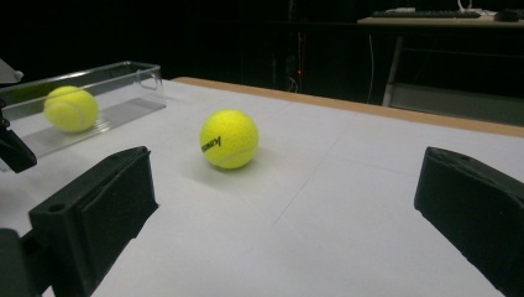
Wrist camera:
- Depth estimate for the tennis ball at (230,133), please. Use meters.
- 0.273 meters.
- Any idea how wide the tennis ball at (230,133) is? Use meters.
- 0.060 meters.
